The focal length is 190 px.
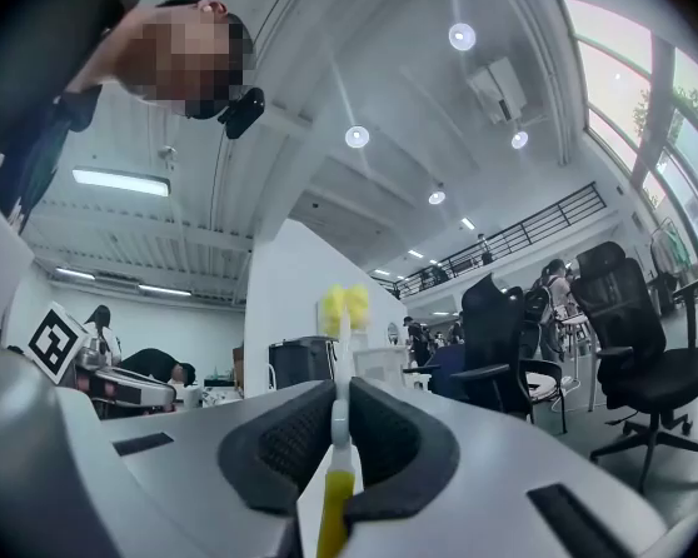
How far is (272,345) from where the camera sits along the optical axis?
1875 mm

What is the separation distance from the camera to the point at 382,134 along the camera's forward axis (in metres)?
4.33

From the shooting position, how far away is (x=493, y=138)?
3.88 meters

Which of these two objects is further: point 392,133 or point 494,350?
point 392,133

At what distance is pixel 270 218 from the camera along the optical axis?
6.631 ft

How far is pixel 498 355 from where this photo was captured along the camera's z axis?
2.530 ft

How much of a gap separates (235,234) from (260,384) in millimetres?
2131

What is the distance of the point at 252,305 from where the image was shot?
6.525ft

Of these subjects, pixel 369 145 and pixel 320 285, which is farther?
pixel 369 145

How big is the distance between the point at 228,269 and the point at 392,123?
5.27 meters

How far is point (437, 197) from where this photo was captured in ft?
16.96

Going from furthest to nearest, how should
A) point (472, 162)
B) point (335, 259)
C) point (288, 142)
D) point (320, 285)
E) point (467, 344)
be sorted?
point (472, 162) → point (335, 259) → point (320, 285) → point (288, 142) → point (467, 344)

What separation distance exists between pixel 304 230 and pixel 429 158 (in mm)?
4444

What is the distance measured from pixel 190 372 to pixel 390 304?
4.32 m

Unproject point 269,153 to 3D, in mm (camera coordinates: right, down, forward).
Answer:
(-746, -1204, 1534)

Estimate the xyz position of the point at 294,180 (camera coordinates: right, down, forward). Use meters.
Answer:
(-0.498, -0.913, 1.604)

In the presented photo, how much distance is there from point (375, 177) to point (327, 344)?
5.50 m

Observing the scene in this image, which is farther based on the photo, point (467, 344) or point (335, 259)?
point (335, 259)

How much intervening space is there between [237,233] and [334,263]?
2.15 m

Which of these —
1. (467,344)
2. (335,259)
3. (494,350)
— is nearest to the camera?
(494,350)

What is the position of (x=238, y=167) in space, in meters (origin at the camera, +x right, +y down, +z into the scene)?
(-1.109, -1.144, 1.589)

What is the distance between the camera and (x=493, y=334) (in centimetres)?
83.9

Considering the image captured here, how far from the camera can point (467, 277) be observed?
5269 millimetres
